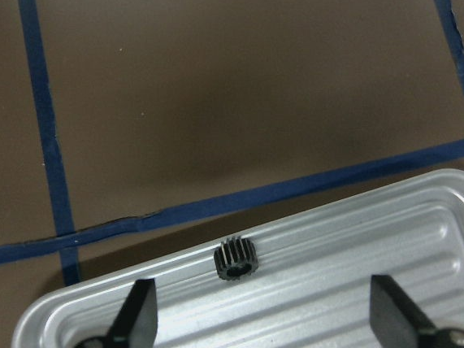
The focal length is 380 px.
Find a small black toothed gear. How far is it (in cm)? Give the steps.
Pixel: (236, 256)
Endpoints: (215, 262), (255, 253)
Size in pixels = √((255 − 215)² + (262 − 253)²) = 41 px
Physical size ≈ 2.1 cm
Depth = focal length × physical size ÷ size in pixels = 380 × 2.1 ÷ 41 = 19.5 cm
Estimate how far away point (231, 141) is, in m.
0.216
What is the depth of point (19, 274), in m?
0.205
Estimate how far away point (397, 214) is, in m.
0.209
